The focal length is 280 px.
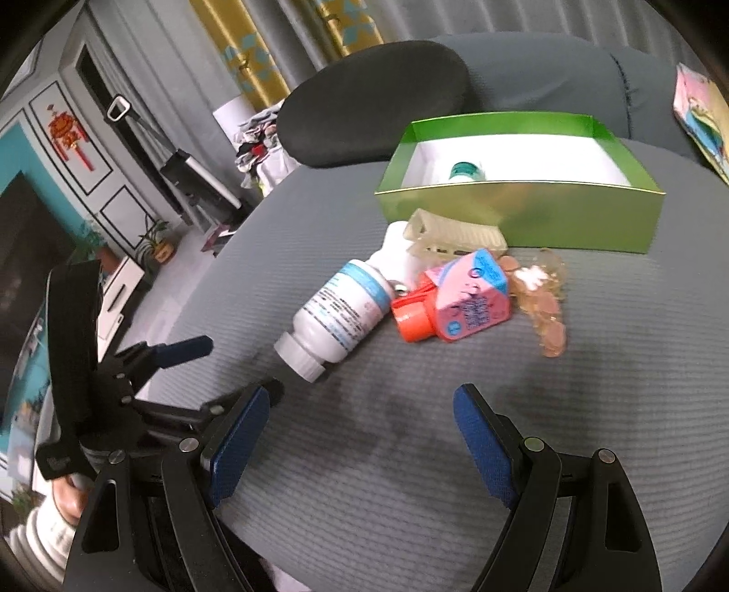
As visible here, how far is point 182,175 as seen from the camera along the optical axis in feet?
3.159

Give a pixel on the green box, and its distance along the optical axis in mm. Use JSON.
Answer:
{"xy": [524, 219], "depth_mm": 193}

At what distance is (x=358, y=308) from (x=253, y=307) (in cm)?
15.9

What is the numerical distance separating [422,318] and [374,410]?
0.228 ft

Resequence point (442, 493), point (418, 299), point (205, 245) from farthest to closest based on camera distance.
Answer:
point (205, 245), point (418, 299), point (442, 493)

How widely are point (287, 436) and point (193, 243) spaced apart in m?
2.084

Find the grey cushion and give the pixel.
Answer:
[456,433]

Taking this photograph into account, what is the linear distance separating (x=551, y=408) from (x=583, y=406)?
2.3 cm

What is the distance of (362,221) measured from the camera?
1.074ft

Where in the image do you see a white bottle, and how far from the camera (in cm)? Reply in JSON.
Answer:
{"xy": [340, 310], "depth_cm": 19.6}

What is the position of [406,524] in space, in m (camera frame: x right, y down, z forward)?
(0.026, 0.124, 0.128)

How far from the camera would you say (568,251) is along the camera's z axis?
196 millimetres

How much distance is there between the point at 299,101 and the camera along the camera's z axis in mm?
429

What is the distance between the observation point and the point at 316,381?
0.214m

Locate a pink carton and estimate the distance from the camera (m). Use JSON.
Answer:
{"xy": [465, 301], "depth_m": 0.163}

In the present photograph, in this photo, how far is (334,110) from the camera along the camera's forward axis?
401 mm

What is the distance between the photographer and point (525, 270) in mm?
168

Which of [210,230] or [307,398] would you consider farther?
[210,230]

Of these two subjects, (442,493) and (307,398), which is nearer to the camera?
(442,493)

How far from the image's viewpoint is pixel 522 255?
213 mm

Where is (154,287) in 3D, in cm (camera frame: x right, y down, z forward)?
(-153.9, -18.5, 166.4)
